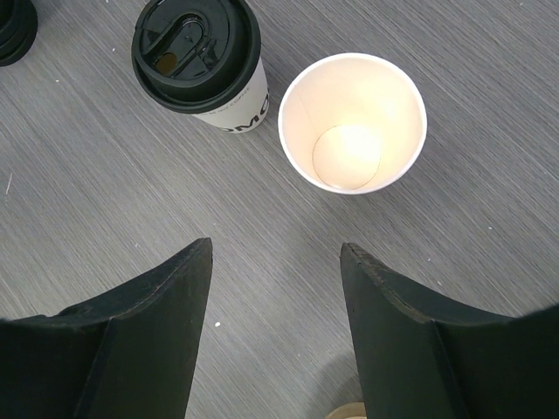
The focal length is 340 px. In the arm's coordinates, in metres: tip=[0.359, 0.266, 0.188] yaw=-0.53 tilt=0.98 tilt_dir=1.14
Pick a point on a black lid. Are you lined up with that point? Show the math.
Black lid: pixel (190, 45)
Spot straight below the gripper: (305, 247)
Error right in the picture ~ -0.064 m
Error up in the picture ~ 0.128 m
Picture right, in the arm's axes = (cos(yaw), sin(yaw)) = (cos(-0.53), sin(-0.53)) = (0.863, -0.506)
Picture up, in the arm's axes = (-sin(yaw), cos(yaw)) = (0.506, 0.863)
Move = error right * picture right + error up * picture up = -0.064 * (0.863, -0.506) + 0.128 * (0.506, 0.863) = (0.010, 0.143) m
New position = tip + move = (0.359, 0.266) + (0.010, 0.143) = (0.369, 0.409) m
Distance to move = sqrt(0.010**2 + 0.143**2) = 0.143 m
Lined up (within 0.02 m)? 0.143 >= 0.02, so no
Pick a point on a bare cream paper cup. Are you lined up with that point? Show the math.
Bare cream paper cup: pixel (352, 121)
Spot straight below the gripper: (305, 247)
Error right in the picture ~ 0.044 m
Error up in the picture ~ 0.111 m
Picture right, in the arm's axes = (cos(yaw), sin(yaw)) = (cos(-0.53), sin(-0.53)) = (0.863, -0.506)
Picture up, in the arm's axes = (-sin(yaw), cos(yaw)) = (0.506, 0.863)
Move = error right * picture right + error up * picture up = 0.044 * (0.863, -0.506) + 0.111 * (0.506, 0.863) = (0.094, 0.074) m
New position = tip + move = (0.359, 0.266) + (0.094, 0.074) = (0.453, 0.340) m
Distance to move = sqrt(0.094**2 + 0.074**2) = 0.120 m
Lined up (within 0.02 m)? 0.120 >= 0.02, so no
